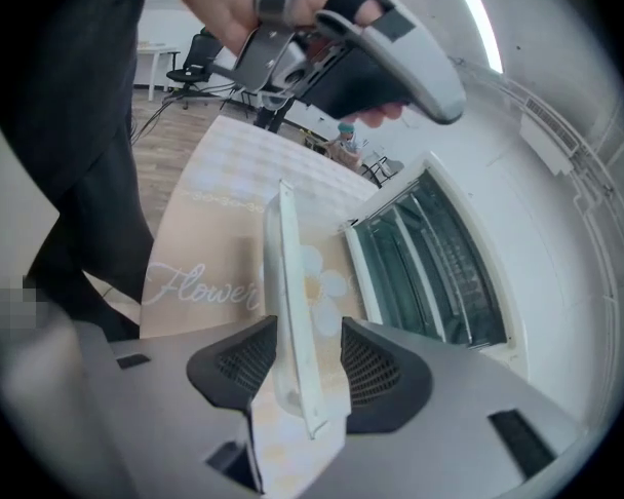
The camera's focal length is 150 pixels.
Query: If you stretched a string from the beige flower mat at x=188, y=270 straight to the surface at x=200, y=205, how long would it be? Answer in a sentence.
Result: The segment joining the beige flower mat at x=188, y=270 and the surface at x=200, y=205 has a length of 0.117 m.
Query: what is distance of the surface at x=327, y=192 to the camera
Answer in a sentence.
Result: The distance between the lens and the surface at x=327, y=192 is 0.464 m.
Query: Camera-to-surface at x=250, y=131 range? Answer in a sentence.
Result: In camera coordinates, the surface at x=250, y=131 has a depth of 0.403 m.
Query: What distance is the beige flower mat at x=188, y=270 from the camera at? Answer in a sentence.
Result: The depth at the beige flower mat at x=188, y=270 is 0.182 m.
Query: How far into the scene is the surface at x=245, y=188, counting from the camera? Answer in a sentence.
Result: Seen from the camera, the surface at x=245, y=188 lies at a depth of 0.299 m.
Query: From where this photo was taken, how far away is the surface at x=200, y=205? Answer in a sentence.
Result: The depth at the surface at x=200, y=205 is 0.229 m.
